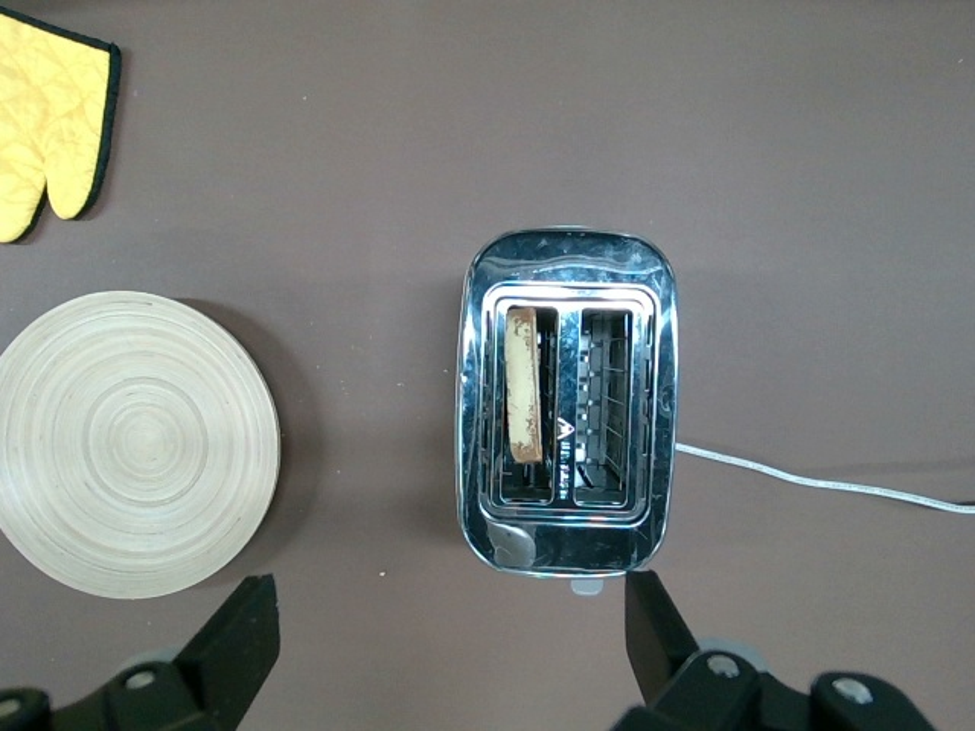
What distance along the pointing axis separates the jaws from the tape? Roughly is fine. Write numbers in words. Not in this picture
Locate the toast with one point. (521,405)
